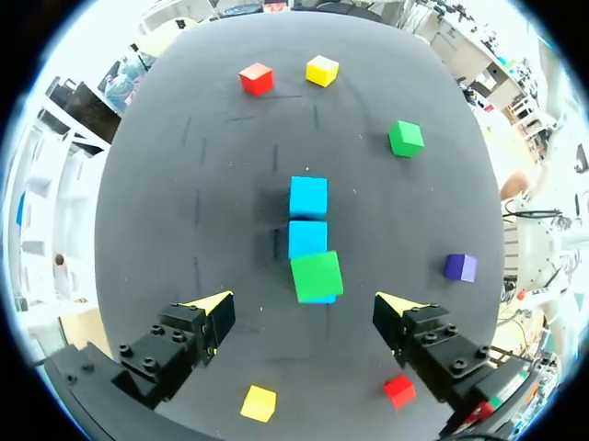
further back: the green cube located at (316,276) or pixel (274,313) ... pixel (274,313)
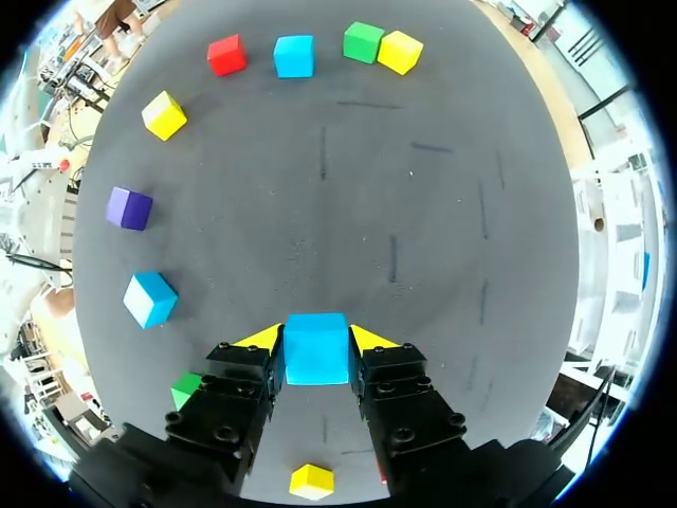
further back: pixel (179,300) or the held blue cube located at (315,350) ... pixel (179,300)
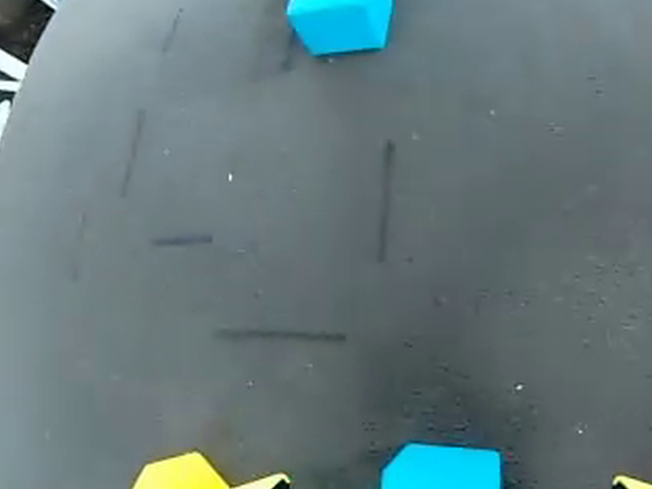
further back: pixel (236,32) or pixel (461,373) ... pixel (236,32)
